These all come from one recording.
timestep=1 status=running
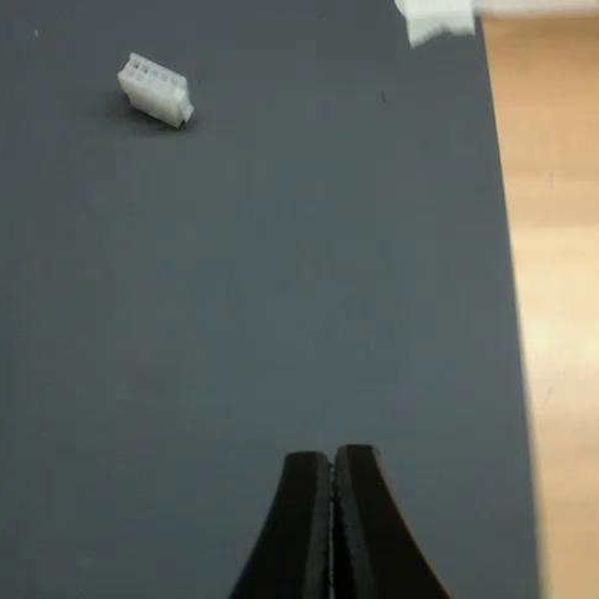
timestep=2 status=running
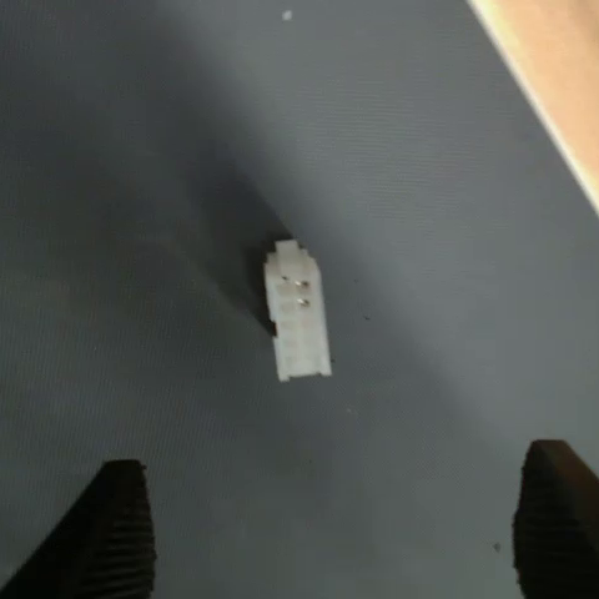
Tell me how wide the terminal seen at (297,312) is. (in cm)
I'd put it at 1.2 centimeters.
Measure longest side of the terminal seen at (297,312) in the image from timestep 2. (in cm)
It's 3.3 centimeters long.
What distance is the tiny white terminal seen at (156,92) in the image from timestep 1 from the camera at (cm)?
30.5 centimeters.
